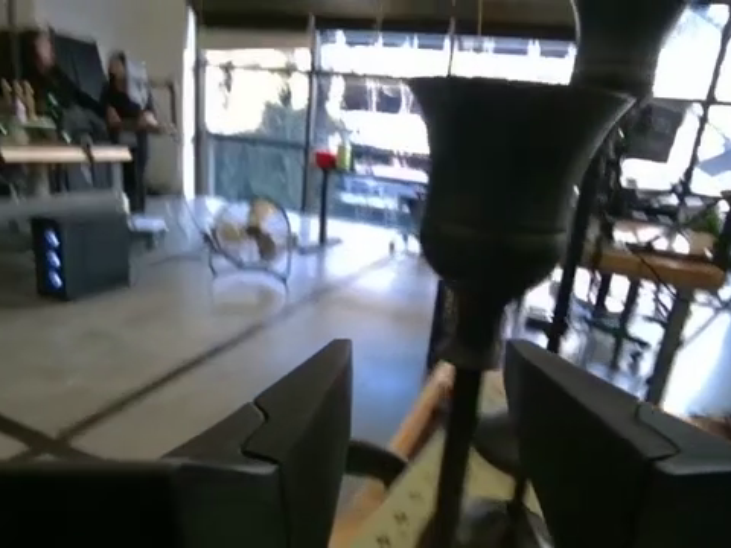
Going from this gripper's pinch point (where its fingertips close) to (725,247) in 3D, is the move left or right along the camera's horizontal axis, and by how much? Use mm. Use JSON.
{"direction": "right", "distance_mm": 1138}

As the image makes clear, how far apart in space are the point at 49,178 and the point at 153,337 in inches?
60.42

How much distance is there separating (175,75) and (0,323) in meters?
3.13

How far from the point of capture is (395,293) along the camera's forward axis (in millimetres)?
3638

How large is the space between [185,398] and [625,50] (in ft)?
7.24

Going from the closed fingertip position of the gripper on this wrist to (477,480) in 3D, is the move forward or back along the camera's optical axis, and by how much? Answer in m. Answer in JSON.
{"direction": "forward", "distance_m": 0.139}

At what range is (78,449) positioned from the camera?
173.3 cm

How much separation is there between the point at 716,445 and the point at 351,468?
0.38 metres

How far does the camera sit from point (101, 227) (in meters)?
3.12

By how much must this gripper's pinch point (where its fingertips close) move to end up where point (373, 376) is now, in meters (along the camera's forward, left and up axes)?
(2.294, -0.028, -0.481)

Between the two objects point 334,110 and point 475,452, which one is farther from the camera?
point 334,110

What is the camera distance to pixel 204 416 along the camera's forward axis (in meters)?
1.99

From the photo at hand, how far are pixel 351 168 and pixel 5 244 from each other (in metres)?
2.68

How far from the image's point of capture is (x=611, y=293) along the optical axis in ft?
9.81

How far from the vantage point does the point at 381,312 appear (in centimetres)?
324.0

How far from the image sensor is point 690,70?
10.134 ft

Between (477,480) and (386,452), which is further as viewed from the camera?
(386,452)

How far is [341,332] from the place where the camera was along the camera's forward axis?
2.87m

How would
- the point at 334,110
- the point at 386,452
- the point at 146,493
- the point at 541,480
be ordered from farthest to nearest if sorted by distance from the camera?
the point at 334,110
the point at 386,452
the point at 541,480
the point at 146,493

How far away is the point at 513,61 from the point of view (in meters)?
4.03

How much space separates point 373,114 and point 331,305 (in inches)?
80.06

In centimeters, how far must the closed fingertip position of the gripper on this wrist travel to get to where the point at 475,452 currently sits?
18.1

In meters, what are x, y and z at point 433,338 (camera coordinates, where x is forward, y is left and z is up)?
(2.542, -0.353, -0.335)

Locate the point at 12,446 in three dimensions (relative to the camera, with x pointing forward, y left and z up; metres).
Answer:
(1.733, 1.215, -0.597)

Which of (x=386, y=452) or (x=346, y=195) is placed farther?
(x=346, y=195)

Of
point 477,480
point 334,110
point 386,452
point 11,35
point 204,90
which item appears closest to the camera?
point 477,480

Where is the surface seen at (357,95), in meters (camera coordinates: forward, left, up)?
(4.492, 0.071, 1.623)
